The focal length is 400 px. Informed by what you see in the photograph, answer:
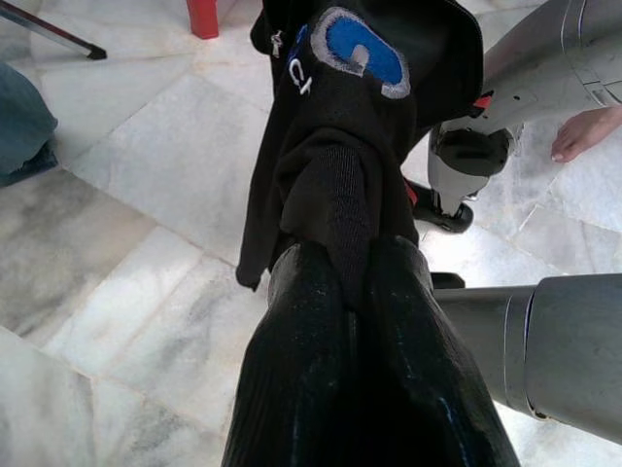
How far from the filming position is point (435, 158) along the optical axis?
486mm

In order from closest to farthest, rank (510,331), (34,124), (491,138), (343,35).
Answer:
1. (343,35)
2. (510,331)
3. (491,138)
4. (34,124)

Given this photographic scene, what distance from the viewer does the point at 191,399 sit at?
26.52 inches

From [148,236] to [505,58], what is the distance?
2.099ft

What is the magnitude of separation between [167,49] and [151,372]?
661mm

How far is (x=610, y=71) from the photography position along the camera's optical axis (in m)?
0.270

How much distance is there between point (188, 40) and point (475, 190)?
0.691 m

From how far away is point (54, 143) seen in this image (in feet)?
2.535

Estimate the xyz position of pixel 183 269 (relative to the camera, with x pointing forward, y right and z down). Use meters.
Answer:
(0.722, -0.237, 0.064)

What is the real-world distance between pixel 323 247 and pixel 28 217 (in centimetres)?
84.1

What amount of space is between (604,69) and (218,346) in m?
0.648

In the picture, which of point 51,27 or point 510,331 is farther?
point 51,27

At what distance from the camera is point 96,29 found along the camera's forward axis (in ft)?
2.765

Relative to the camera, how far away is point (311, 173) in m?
0.102

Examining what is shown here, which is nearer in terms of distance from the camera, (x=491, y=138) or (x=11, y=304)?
(x=491, y=138)

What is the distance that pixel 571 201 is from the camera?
0.805 m

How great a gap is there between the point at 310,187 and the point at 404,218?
39 mm

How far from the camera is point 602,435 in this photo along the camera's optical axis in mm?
198

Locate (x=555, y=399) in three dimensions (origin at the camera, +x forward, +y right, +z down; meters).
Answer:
(0.209, 0.133, 0.090)

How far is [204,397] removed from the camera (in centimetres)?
67.5

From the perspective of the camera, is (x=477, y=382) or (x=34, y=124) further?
(x=34, y=124)

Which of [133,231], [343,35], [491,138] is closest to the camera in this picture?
[343,35]

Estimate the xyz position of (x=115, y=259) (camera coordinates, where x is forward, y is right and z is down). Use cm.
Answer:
(71.8, -36.2, 4.6)
